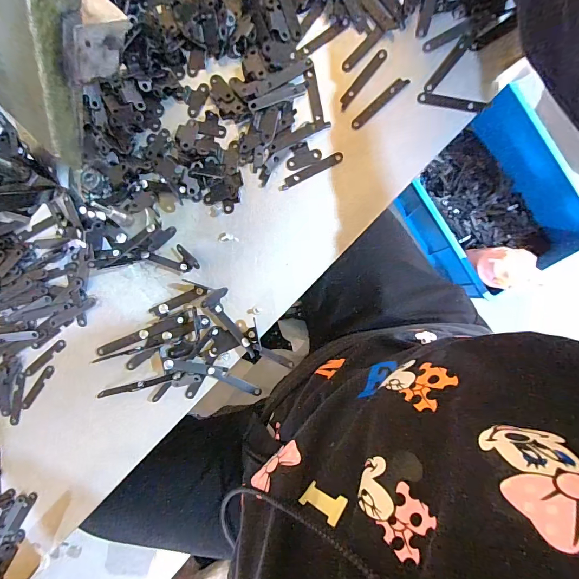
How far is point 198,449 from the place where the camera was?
46.4 centimetres

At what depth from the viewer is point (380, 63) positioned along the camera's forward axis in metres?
0.311

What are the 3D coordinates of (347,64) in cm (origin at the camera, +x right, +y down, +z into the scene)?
(4.6, -18.2, 31.3)

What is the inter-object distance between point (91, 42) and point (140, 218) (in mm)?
197

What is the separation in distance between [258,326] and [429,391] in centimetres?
14.1

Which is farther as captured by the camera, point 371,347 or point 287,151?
point 371,347

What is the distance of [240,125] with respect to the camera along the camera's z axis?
313mm

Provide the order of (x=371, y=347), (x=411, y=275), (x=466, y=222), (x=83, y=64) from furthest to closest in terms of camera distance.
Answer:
(x=466, y=222) → (x=411, y=275) → (x=371, y=347) → (x=83, y=64)

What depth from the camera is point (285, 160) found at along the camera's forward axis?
0.310 metres

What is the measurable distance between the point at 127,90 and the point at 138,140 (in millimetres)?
40

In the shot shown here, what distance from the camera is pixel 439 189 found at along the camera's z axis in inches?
42.33

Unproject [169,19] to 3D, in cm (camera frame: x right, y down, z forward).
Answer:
(-10.3, -22.7, 31.4)

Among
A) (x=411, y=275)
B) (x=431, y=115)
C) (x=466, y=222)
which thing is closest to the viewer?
(x=431, y=115)

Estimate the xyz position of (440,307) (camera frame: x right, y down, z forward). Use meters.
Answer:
(0.189, 0.026, 0.476)

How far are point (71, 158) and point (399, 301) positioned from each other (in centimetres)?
39.4

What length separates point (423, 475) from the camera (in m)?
0.199

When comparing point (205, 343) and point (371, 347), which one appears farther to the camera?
point (371, 347)

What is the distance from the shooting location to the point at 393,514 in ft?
0.633

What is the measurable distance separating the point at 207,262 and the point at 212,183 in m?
0.067

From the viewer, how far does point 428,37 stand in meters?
0.311

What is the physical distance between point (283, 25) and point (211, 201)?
15.1 centimetres

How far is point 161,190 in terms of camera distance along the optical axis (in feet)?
1.037

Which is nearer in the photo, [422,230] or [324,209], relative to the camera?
[324,209]
